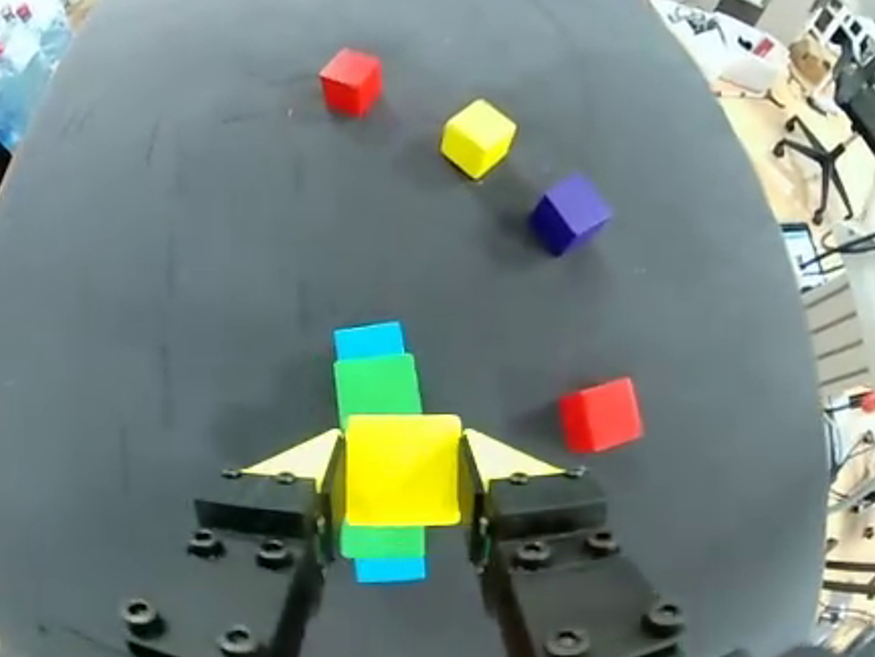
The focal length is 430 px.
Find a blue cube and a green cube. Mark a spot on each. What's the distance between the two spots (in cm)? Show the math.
Blue cube: pixel (378, 338), depth ≈ 19.2 cm
Green cube: pixel (374, 387), depth ≈ 15.6 cm
Gap across the image ≈ 1.3 cm
Depth gap = 19.2 - 15.6 = 3.6 cm
Total distance = sqrt(gap across the image^2 + depth gap^2) = sqrt(1.3^2 + 3.6^2) = 3.8 cm
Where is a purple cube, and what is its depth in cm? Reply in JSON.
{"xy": [572, 211], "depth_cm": 21.8}
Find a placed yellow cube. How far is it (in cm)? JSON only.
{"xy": [403, 457], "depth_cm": 10.6}
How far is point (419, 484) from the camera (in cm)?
10.4
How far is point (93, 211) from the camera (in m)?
0.25
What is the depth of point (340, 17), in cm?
32.2
